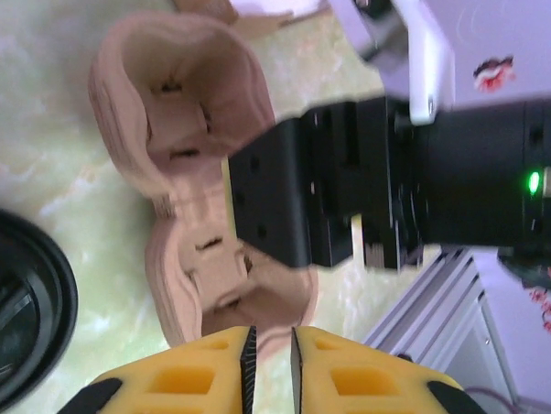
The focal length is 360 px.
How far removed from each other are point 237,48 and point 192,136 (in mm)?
66

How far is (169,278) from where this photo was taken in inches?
7.60

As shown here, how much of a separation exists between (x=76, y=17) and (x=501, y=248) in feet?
0.919

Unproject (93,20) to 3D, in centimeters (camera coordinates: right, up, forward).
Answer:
(-12.6, 12.9, 24.5)

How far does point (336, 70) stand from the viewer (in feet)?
1.308

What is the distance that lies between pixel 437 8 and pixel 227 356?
0.503 m

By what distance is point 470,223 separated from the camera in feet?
0.414

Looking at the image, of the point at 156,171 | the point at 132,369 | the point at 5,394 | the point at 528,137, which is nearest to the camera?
the point at 132,369

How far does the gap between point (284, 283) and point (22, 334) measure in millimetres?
157

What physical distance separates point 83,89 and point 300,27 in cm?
23.1

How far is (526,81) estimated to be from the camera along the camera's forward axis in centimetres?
41.2

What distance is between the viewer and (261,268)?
0.861ft

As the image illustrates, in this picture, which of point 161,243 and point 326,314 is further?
point 326,314

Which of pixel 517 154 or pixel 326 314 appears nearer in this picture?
pixel 517 154

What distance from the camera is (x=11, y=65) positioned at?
0.213 m

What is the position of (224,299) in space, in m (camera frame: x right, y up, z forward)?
(-0.036, -0.066, 0.256)

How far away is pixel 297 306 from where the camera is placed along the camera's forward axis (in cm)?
24.5

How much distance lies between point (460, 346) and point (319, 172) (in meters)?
0.475

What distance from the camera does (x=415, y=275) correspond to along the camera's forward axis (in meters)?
0.455

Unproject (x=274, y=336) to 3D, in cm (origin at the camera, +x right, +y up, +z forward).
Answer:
(-0.1, -8.2, 22.8)

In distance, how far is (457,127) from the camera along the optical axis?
0.416ft

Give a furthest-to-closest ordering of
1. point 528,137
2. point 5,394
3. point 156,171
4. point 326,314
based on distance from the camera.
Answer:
point 326,314 > point 156,171 > point 5,394 > point 528,137

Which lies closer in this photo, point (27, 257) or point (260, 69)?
point (27, 257)
